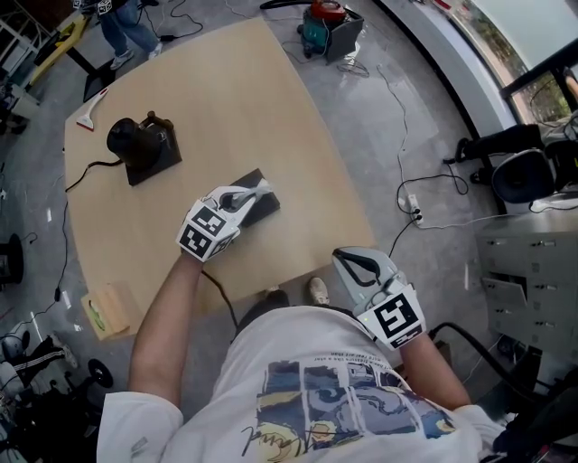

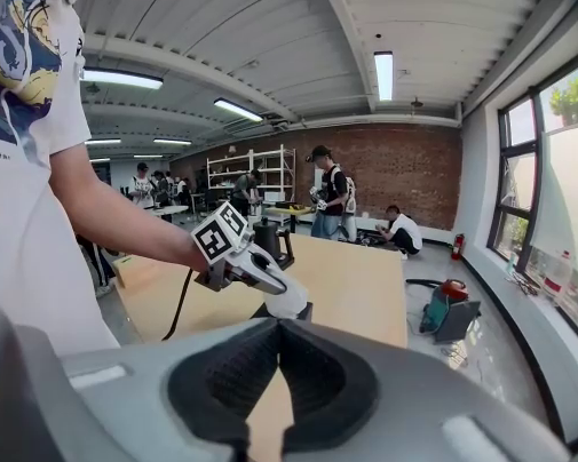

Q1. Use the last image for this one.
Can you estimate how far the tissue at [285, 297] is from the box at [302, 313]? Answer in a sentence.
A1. Measured in 3D, the distance from the box at [302, 313] to the tissue at [285, 297] is 8 centimeters.

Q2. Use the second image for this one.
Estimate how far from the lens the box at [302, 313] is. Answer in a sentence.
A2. In camera coordinates, the box at [302, 313] has a depth of 37 centimeters.

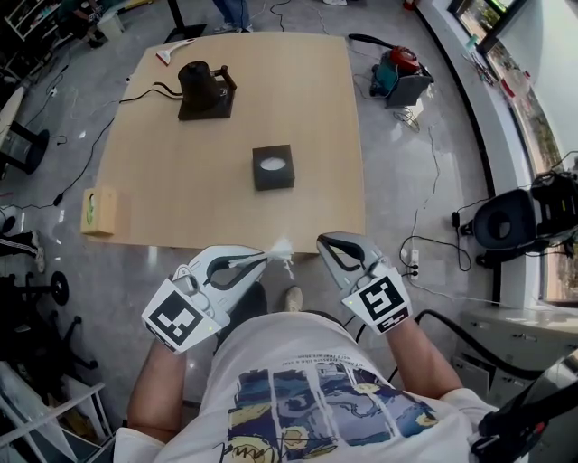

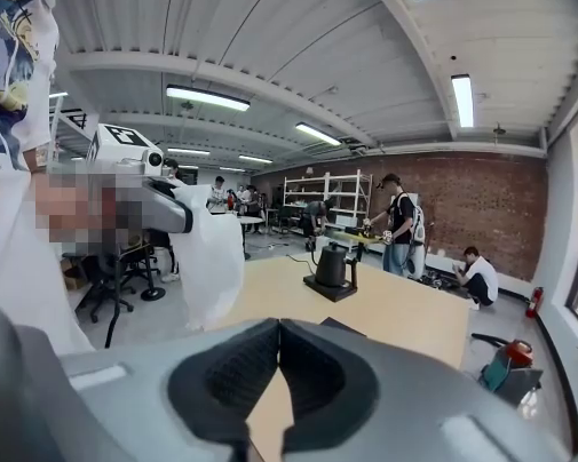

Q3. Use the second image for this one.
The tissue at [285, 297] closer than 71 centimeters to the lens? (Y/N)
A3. Y.

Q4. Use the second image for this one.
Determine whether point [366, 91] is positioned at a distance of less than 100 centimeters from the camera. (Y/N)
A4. N.

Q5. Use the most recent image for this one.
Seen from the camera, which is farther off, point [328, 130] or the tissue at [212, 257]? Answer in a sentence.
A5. Seen from the camera, of point [328, 130] and the tissue at [212, 257] the further one is point [328, 130].

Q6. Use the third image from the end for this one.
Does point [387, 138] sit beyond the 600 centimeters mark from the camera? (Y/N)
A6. N.

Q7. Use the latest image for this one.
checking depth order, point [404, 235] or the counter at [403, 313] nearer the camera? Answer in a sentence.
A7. From the camera's viewpoint, the closer of point [404, 235] and the counter at [403, 313] is the counter at [403, 313].

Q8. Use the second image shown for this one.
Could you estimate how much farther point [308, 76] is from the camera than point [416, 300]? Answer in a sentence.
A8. Relative to the camera, point [308, 76] is deeper than point [416, 300] by 68 centimeters.

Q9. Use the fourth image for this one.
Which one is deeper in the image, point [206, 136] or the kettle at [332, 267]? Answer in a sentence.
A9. Between the kettle at [332, 267] and point [206, 136], the greater distance from the camera belongs to point [206, 136].

